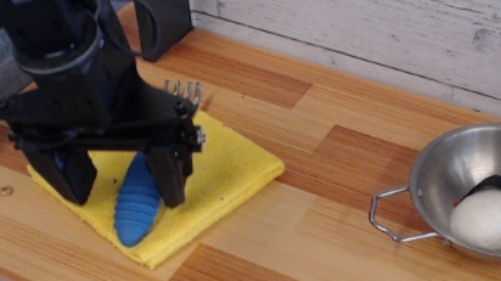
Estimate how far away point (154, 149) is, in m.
0.425
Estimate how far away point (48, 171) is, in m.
0.448
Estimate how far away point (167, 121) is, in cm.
41.6
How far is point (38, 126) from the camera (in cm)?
43.5
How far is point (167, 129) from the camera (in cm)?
42.4
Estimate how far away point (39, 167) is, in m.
0.446
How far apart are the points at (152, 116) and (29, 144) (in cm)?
7.0
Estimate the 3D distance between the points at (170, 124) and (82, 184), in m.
0.079
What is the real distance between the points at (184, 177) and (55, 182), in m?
0.071
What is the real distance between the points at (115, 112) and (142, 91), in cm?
1.8
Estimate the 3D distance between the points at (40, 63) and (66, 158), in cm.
8.9
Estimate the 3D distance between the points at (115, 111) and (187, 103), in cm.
3.5
